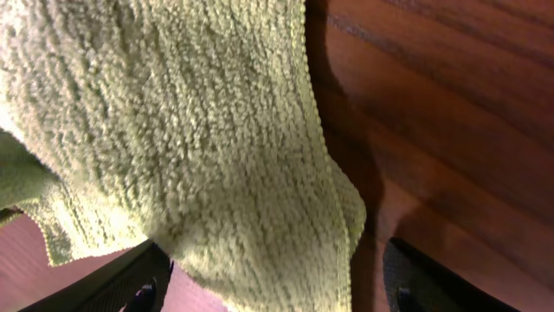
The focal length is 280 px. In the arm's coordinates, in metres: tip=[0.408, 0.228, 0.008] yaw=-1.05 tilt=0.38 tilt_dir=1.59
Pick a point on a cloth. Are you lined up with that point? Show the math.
Cloth: pixel (158, 108)
Where the gripper would land: (273, 257)
Gap right in the picture ≈ -0.029 m
Gap up in the picture ≈ 0.050 m
Picture right, in the arm's axes = (cos(yaw), sin(yaw)) = (cos(-1.05), sin(-1.05)) = (0.498, -0.867)
Picture up, in the arm's axes = (-sin(yaw), cos(yaw)) = (0.867, 0.498)
Move = gap right * picture right + gap up * picture up = -0.029 * (0.498, -0.867) + 0.050 * (0.867, 0.498) = (0.029, 0.050) m
New position = tip + move = (0.408, 0.228) + (0.029, 0.050) = (0.437, 0.278) m
Distance to move = sqrt(0.029^2 + 0.050^2) = 0.058 m
Lined up (within 0.02 m)? 0.058 >= 0.02, so no
